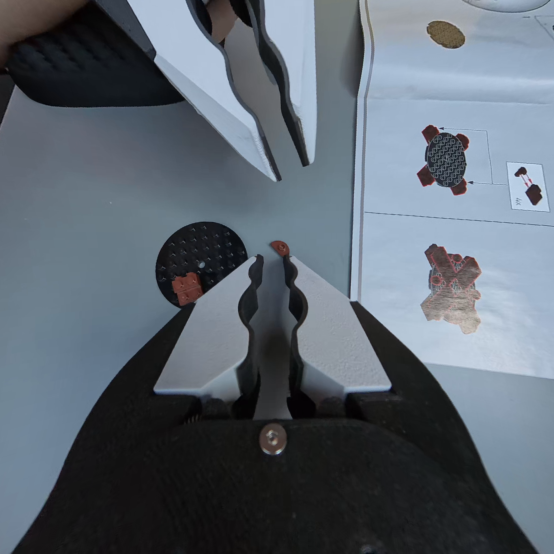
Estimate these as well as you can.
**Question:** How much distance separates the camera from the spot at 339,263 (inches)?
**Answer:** That's 6.2 in.

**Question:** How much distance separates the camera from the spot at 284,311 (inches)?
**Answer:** That's 5.9 in.

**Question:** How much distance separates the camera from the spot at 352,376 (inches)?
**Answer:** That's 2.6 in.

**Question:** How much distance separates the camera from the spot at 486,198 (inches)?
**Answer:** That's 6.3 in.

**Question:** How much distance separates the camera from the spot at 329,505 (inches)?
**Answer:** That's 1.6 in.

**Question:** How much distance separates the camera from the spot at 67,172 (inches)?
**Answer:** That's 7.3 in.

